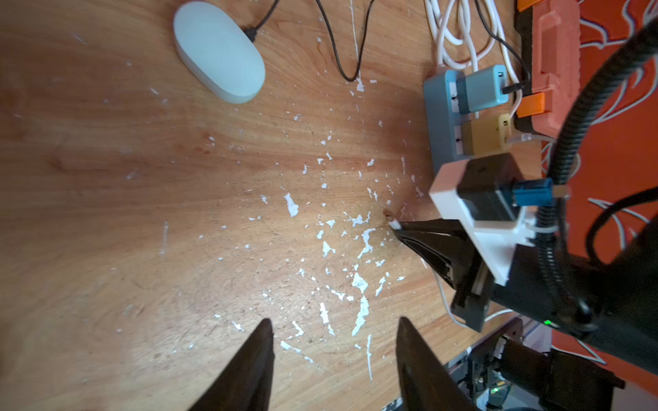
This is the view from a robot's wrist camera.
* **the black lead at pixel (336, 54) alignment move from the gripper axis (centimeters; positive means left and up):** -0.3, 10.3
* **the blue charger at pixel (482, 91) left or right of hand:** right
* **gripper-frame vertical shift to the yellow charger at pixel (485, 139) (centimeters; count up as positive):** 2.3
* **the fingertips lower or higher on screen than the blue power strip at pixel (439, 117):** lower
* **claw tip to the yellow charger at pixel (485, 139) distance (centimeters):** 28.0
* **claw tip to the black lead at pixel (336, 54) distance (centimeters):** 21.7
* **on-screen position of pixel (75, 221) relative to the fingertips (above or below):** above
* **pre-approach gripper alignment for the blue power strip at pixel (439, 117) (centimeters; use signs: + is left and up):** -13.5, 4.2
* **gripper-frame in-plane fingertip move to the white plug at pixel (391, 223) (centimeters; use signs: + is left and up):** -6.8, -5.6
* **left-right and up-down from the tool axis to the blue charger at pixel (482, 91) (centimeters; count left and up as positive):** -17.1, 7.1
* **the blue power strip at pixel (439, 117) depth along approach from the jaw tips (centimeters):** 24.2
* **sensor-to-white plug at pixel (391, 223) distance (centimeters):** 26.7
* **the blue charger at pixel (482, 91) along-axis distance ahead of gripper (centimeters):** 22.5
